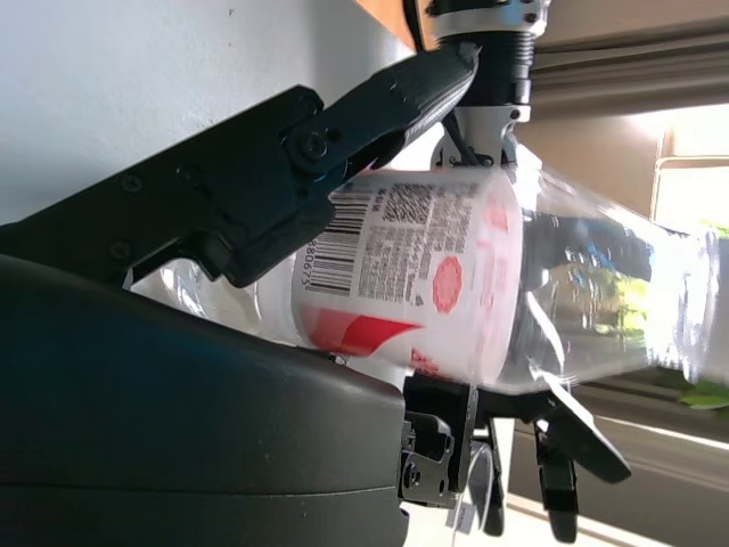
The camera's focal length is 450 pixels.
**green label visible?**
no

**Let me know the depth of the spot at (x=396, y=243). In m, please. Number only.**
0.103

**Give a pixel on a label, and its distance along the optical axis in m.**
(x=434, y=274), 0.097 m

